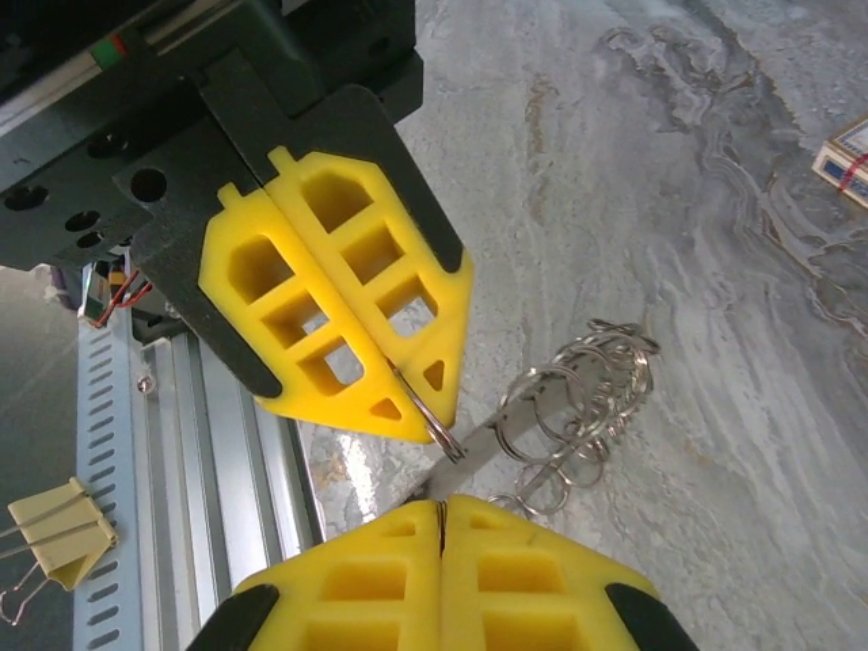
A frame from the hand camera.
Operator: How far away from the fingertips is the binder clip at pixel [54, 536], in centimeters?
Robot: 27.2 centimeters
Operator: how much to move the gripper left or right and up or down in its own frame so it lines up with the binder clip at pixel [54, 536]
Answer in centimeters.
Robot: left 19.5 centimeters; down 14.0 centimeters
